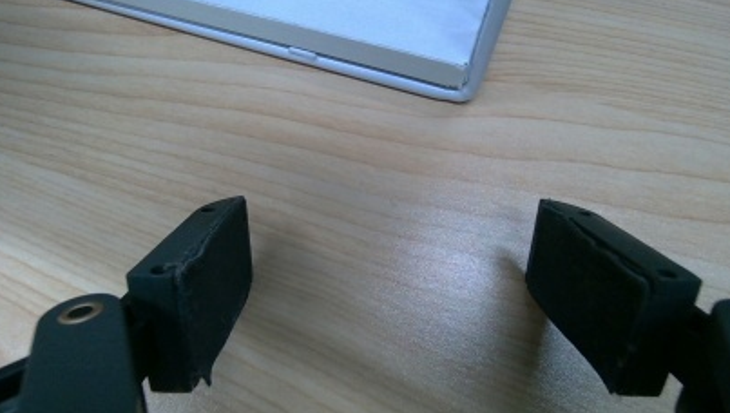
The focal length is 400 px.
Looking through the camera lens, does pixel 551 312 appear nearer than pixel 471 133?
Yes

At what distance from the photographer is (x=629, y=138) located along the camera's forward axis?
128 mm

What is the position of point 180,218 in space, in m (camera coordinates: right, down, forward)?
(-0.052, 0.003, 0.110)

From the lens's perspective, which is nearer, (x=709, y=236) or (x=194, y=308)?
(x=194, y=308)

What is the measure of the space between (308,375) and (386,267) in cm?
3.3

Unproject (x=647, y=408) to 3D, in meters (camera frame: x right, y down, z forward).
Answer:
(0.062, 0.044, 0.086)

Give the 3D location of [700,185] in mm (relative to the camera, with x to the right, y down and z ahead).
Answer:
(101, -6, 120)

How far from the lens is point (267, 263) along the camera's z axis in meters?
0.105

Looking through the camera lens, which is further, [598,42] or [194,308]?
[598,42]

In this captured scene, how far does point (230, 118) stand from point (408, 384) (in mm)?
96

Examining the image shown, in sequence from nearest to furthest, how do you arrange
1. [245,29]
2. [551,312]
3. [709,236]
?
[551,312]
[709,236]
[245,29]

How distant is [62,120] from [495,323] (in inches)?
5.74

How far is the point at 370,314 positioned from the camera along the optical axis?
99mm

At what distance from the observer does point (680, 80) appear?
0.464ft

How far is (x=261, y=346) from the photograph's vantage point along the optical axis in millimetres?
94

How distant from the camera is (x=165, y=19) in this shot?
14.4 cm

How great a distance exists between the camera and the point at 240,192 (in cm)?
11.5

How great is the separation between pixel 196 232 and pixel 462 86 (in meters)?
0.093

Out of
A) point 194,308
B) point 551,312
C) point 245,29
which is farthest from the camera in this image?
point 245,29

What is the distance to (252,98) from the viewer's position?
13.2 cm

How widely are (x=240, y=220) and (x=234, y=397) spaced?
0.041 m

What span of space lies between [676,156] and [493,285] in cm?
7.7

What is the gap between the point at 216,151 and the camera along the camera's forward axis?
122 mm
